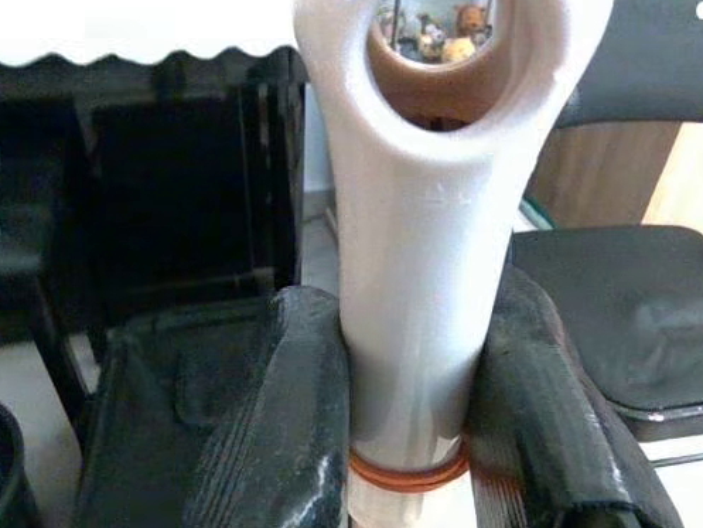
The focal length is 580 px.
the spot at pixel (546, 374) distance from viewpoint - 6.9 cm.
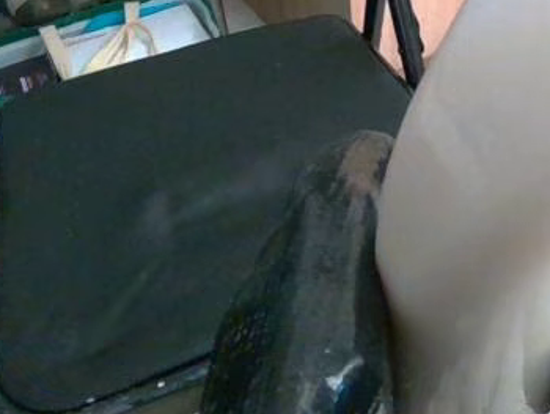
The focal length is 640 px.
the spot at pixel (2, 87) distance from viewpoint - 104.1 cm.
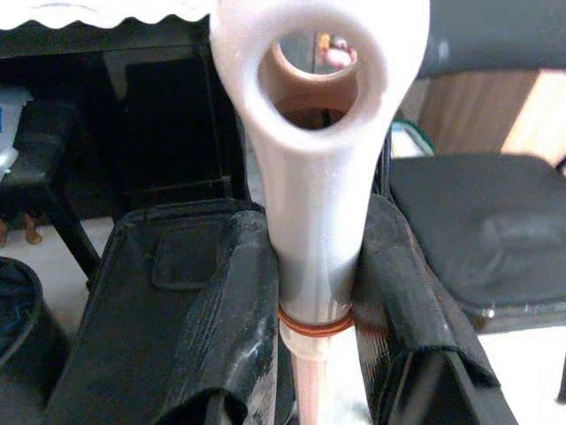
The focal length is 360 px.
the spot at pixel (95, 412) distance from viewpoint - 51.5 cm.
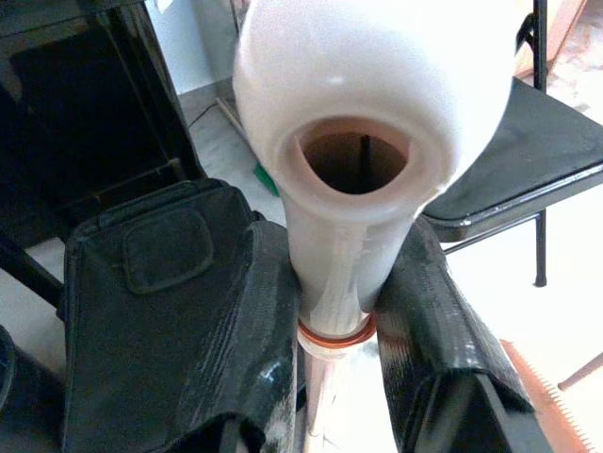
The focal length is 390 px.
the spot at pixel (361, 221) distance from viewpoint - 6.0 cm.
